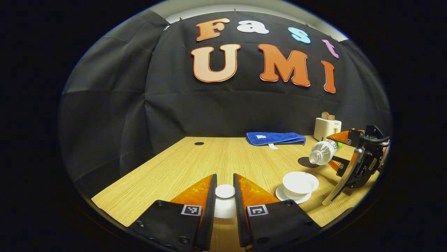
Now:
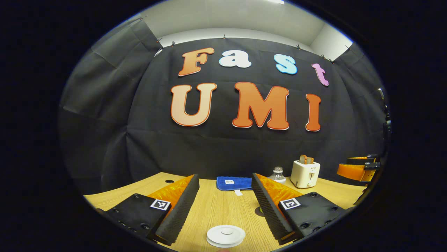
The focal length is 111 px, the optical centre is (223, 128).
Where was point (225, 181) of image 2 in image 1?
[257, 136]
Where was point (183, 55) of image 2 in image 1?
[197, 25]
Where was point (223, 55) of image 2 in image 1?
[240, 24]
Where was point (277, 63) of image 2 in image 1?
[292, 34]
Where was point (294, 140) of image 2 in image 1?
[315, 98]
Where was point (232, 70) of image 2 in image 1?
[252, 35]
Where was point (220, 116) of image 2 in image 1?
[247, 71]
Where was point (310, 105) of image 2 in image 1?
[326, 70]
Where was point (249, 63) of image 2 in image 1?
[267, 31]
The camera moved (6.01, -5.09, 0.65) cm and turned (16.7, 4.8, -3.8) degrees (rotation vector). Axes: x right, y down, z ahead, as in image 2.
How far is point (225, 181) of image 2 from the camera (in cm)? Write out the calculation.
In image 1: (257, 136)
Lens distortion: too large to triangulate
Depth ~ 28.9 cm
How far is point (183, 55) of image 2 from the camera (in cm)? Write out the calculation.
In image 1: (197, 25)
Lens distortion: too large to triangulate
Depth ~ 31.6 cm
